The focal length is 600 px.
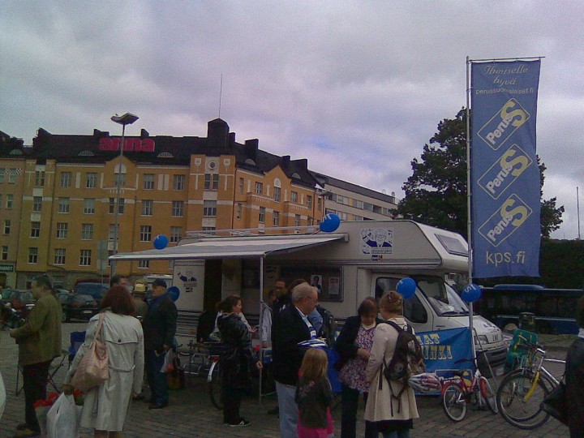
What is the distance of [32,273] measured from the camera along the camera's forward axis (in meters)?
61.7

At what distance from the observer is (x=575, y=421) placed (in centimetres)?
375

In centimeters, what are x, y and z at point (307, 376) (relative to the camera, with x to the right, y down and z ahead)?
(13, 128, 485)

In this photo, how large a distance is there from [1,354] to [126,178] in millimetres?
48963

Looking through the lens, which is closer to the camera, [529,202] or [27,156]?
[529,202]

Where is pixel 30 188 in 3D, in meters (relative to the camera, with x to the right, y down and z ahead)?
(-27.68, -3.22, 63.19)

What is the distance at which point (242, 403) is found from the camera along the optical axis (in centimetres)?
948

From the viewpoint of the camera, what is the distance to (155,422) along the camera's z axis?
7.85 meters

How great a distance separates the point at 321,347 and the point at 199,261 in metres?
7.76

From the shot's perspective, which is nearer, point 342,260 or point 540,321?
point 342,260

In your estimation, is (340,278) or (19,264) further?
(19,264)

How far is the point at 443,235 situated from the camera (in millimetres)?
11211

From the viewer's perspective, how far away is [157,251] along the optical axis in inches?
434

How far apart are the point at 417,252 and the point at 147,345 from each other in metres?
4.73

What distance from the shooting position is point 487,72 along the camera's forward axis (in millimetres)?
9719

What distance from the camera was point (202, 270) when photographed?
12562mm

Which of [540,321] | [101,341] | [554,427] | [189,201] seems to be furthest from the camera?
[189,201]

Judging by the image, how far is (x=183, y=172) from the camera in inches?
2397

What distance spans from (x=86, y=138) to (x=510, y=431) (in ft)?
214

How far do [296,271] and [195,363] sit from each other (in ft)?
10.4

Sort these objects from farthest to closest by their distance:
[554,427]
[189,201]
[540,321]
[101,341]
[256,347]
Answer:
[189,201] → [540,321] → [256,347] → [554,427] → [101,341]

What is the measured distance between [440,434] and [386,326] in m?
2.90

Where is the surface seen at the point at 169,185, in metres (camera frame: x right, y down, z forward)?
(-12.50, -3.45, 61.16)
